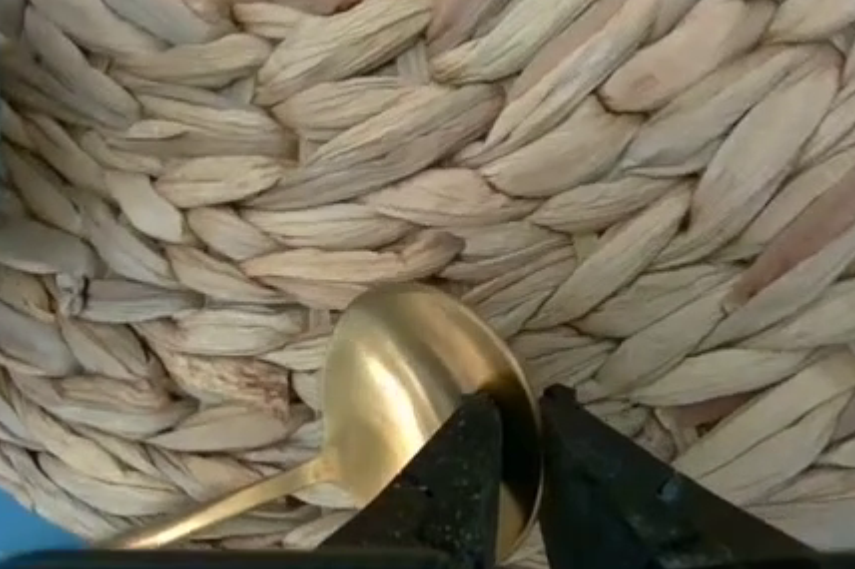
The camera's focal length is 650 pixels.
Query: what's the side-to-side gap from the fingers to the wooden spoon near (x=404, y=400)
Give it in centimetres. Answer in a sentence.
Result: The lateral shift required before the jaws line up with the wooden spoon near (x=404, y=400) is 1.8 cm to the left.
